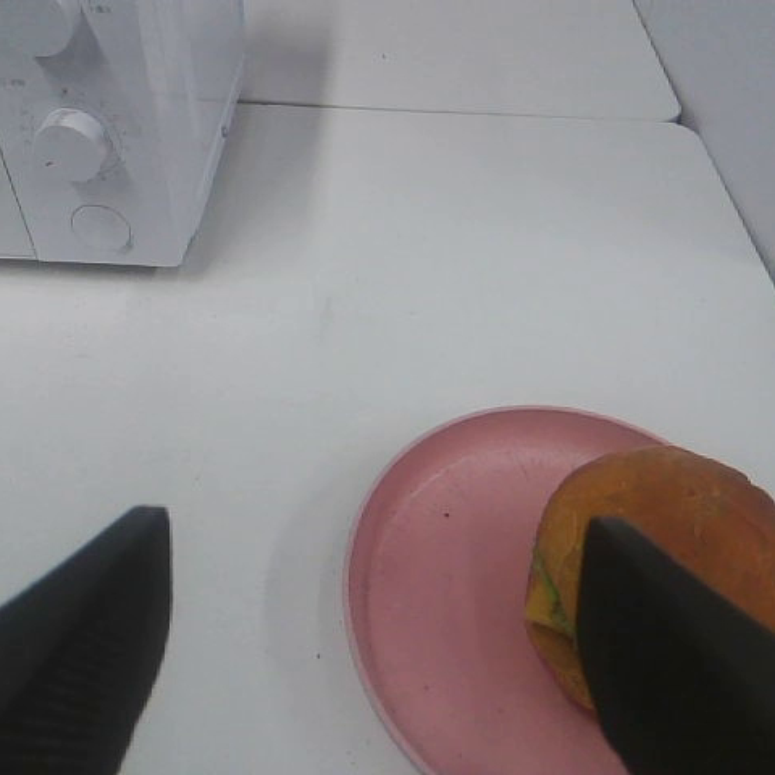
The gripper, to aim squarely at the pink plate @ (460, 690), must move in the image down.
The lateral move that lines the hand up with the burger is 12.2 cm to the right.
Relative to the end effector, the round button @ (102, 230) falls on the left.
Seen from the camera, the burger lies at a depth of 29.2 cm.
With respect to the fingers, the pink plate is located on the right.
